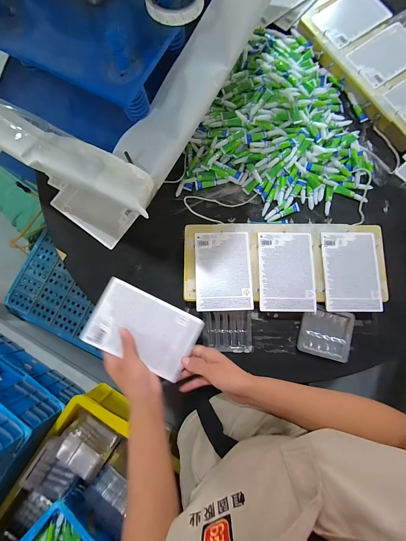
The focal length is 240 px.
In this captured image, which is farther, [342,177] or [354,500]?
[342,177]

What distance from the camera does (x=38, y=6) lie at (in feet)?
1.30

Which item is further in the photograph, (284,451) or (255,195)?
(255,195)

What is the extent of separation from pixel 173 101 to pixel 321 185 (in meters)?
0.37

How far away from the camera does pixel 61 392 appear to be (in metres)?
0.61

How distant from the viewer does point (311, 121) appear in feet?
1.83

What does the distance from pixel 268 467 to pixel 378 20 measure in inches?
38.18

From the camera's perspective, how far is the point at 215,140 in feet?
1.87

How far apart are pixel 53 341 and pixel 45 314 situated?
12.5cm

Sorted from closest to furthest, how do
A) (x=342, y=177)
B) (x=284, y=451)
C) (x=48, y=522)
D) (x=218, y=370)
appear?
1. (x=284, y=451)
2. (x=218, y=370)
3. (x=48, y=522)
4. (x=342, y=177)

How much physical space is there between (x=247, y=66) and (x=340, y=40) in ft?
0.79

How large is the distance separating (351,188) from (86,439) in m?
0.81

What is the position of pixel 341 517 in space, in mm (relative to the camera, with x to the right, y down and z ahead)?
(112, 201, 190)

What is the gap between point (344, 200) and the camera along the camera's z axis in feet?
1.98

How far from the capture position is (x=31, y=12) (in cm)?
39.4

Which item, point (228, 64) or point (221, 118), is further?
point (221, 118)

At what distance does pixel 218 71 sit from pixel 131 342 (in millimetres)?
511

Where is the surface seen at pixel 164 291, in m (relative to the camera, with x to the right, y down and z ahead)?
(-0.089, 0.048, 0.540)

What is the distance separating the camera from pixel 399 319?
1.14 meters

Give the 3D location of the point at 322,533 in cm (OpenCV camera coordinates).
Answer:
(9.5, 21.0, 18.6)

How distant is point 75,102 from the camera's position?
1.443 feet

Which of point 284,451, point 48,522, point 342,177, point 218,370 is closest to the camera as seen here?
point 284,451

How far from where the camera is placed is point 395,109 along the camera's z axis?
1.903 ft
